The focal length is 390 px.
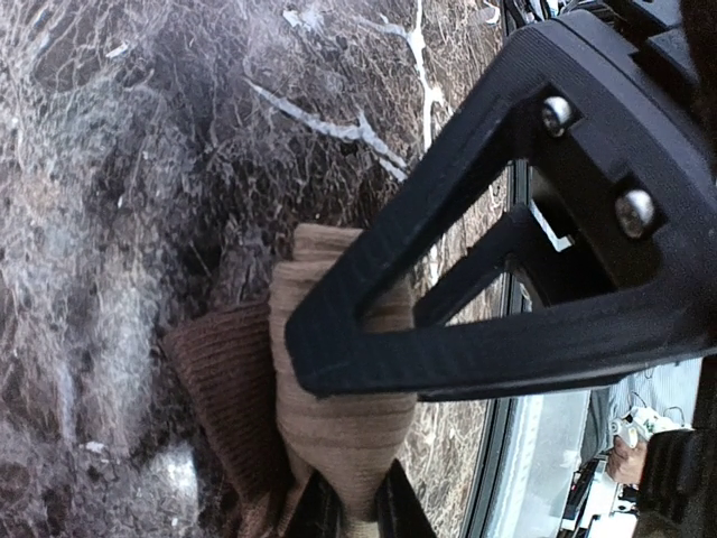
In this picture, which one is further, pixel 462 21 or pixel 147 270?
pixel 462 21

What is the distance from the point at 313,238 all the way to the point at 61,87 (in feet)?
0.226

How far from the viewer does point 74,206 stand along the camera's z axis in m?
0.061

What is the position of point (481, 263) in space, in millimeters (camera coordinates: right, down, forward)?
(39, -2, 110)

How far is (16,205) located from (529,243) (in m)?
0.129

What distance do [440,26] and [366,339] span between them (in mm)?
184

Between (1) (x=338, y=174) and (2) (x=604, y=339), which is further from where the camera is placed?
(1) (x=338, y=174)

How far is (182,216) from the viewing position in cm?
7.9

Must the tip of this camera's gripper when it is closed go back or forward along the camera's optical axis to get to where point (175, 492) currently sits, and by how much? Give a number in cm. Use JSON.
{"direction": "back", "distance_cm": 1.7}

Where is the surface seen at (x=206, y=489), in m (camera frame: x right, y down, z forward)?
(-0.035, 0.054, 0.080)

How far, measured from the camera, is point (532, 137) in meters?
0.063

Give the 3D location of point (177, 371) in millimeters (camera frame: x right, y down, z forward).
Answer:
(-38, 22, 77)

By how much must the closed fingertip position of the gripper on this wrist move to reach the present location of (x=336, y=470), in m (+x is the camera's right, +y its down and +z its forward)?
(-0.005, -0.010, -0.017)

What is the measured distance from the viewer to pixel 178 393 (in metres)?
0.077

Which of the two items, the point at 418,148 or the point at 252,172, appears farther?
the point at 418,148

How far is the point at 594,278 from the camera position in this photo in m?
0.101

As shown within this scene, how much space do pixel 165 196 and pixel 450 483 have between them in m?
0.184

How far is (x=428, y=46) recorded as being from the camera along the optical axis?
16.1 centimetres

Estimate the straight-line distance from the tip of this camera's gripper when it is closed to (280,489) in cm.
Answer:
2.2

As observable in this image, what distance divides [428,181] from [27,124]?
3.06 inches

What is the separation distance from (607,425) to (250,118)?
43.01 inches

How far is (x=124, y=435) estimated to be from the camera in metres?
0.067

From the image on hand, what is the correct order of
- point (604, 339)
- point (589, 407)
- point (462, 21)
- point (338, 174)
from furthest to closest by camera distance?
point (589, 407)
point (462, 21)
point (338, 174)
point (604, 339)

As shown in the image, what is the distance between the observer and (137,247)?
7.1 cm

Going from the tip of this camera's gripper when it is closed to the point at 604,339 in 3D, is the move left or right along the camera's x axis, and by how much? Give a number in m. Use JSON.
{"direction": "right", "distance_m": 0.035}

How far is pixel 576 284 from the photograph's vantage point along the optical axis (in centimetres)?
10.1

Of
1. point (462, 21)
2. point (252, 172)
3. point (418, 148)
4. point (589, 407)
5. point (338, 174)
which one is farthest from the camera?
point (589, 407)
